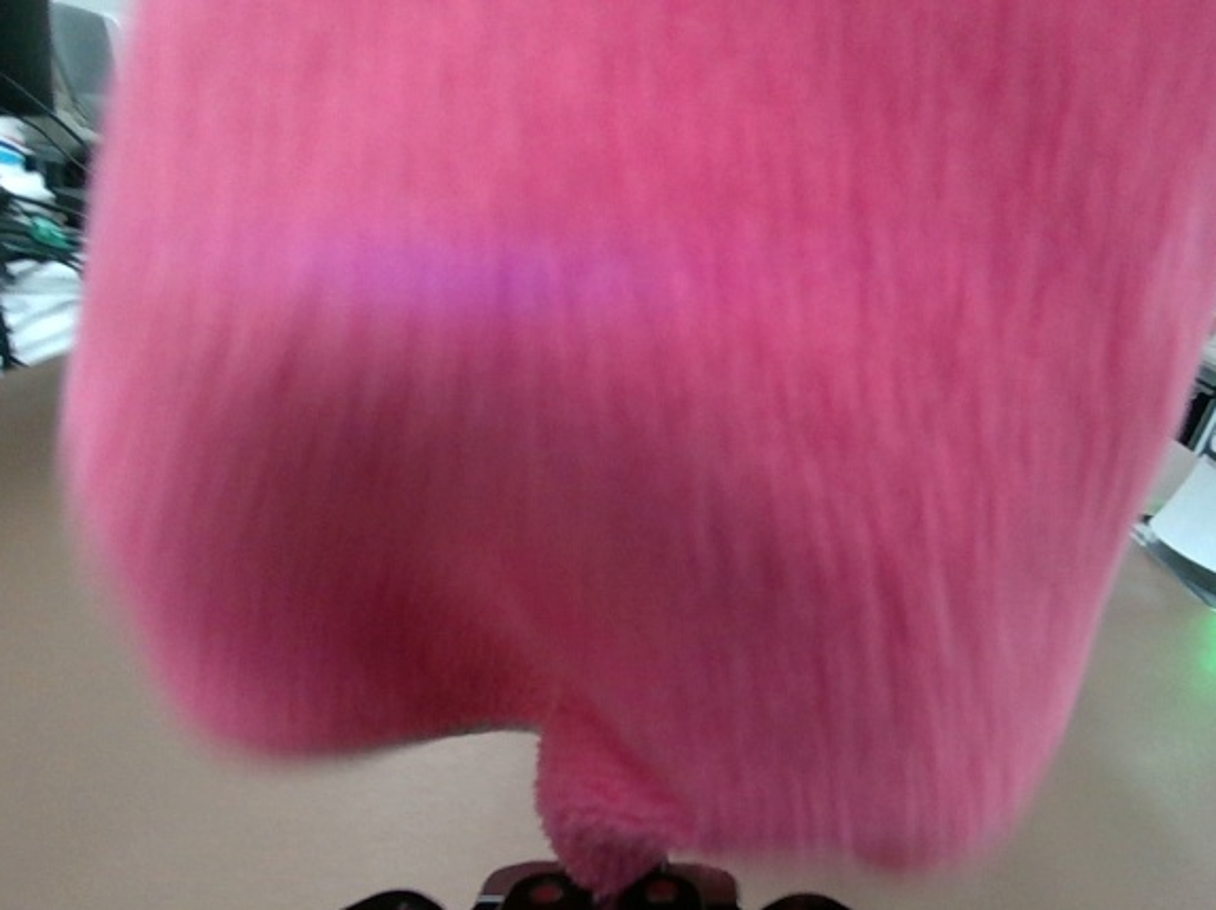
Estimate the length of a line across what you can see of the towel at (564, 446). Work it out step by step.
Physical size ≈ 13.3 cm
Edges: (64, 446), (1164, 446)
Apparent size = 1164 − 64 = 1100 px
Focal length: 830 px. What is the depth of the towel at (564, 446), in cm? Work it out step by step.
Depth = focal length × physical size ÷ apparent size = 830 × 13.3 ÷ 1100 = 10.0 cm
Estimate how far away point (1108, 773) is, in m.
0.439
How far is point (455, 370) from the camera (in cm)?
9.7
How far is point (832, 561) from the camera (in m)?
0.098
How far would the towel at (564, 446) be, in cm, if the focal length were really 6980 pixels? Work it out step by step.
Depth = focal length × physical size ÷ apparent size = 6980 × 13.3 ÷ 1100 = 84.4 cm
